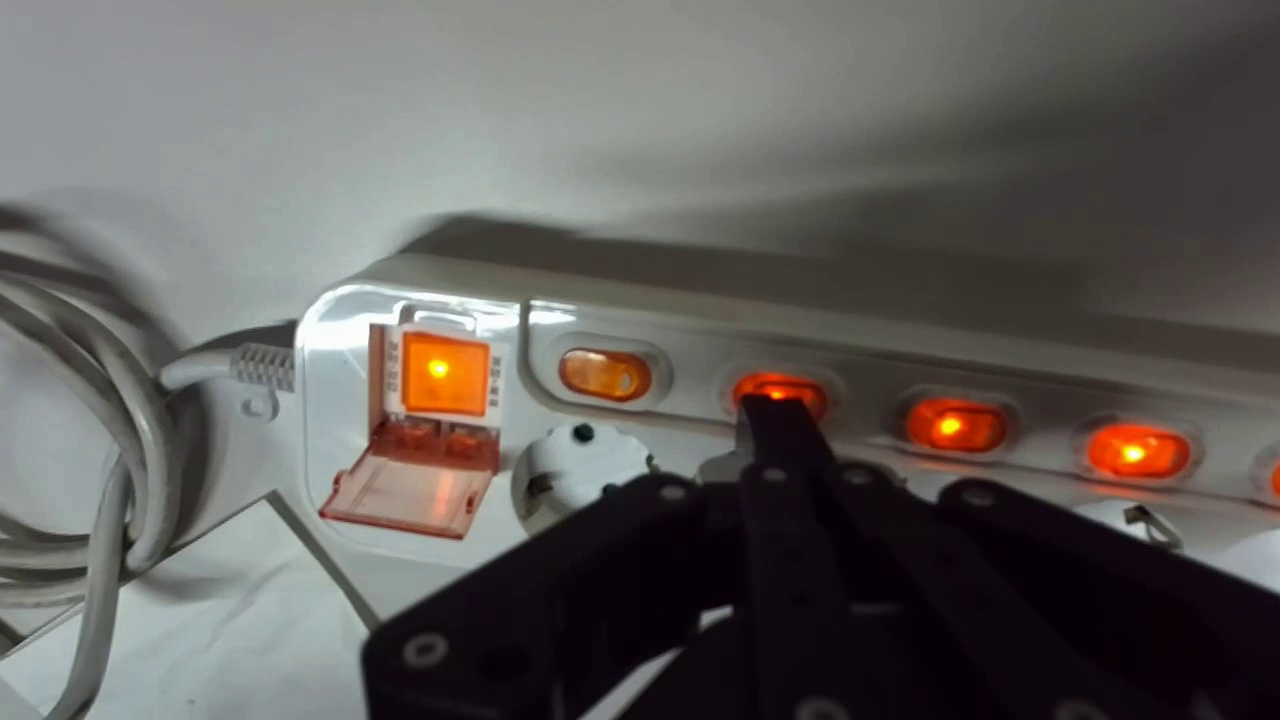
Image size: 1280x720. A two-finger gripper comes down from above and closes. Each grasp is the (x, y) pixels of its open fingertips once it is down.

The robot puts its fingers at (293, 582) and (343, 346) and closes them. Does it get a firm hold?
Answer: No

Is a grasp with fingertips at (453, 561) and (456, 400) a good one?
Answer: Yes

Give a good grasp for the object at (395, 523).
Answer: [[327, 483], [522, 499]]

